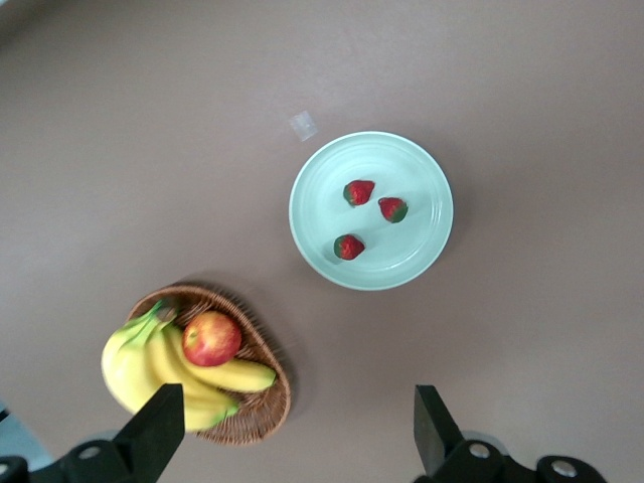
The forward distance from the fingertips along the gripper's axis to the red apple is 33.0 cm.
